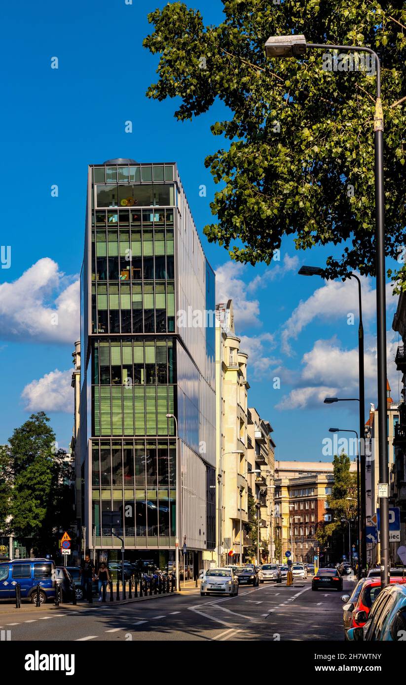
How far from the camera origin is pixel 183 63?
18141mm

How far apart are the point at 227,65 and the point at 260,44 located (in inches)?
27.9

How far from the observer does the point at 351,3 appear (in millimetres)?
16453

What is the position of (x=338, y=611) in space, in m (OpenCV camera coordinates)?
(4.84, 9.61, 35.75)

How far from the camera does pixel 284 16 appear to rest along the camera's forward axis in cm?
1777

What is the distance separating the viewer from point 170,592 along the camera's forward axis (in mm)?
56719

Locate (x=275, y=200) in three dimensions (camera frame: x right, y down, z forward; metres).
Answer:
(1.27, -2.49, 17.58)

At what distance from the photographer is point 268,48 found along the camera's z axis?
48.0 feet

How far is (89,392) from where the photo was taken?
3000 inches

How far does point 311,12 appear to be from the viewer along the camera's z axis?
1730cm

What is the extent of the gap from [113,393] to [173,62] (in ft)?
190

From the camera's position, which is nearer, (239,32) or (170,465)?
(239,32)

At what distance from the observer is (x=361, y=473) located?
39438 mm

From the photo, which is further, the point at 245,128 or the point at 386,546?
the point at 245,128

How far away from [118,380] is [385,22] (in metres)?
60.0

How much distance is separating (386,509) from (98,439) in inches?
2410

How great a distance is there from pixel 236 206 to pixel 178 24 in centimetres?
346

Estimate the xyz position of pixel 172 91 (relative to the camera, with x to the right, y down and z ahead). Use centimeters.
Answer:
(-57, -465, 1855)

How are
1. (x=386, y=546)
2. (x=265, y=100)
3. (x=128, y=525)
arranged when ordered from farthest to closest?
(x=128, y=525) > (x=265, y=100) > (x=386, y=546)

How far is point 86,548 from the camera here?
7375 centimetres

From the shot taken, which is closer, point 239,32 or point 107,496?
point 239,32
